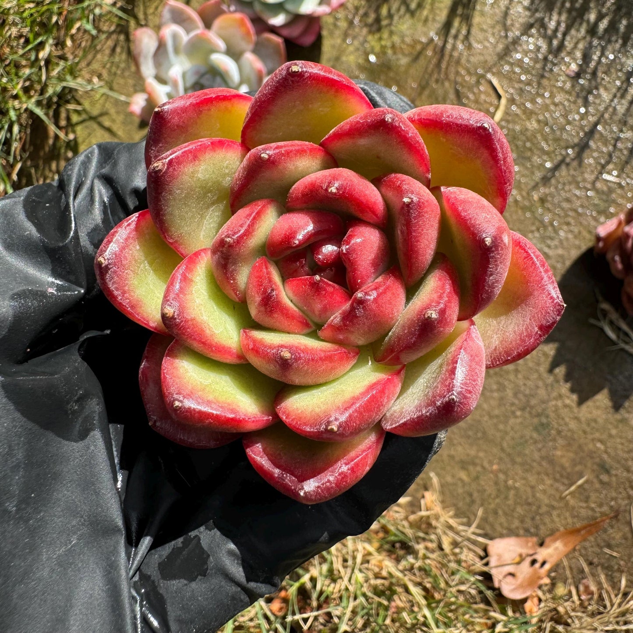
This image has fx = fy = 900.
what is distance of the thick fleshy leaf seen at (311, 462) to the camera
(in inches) 6.0 inches or so.
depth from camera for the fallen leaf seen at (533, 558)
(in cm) The camera is 26.2 centimetres from the fallen leaf seen at (533, 558).
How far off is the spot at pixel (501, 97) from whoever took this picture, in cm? Looks like 27.2 centimetres.
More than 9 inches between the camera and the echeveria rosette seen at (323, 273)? no
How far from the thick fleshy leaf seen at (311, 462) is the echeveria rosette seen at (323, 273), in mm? I get 32 millimetres.
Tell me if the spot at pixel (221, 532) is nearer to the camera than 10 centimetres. no
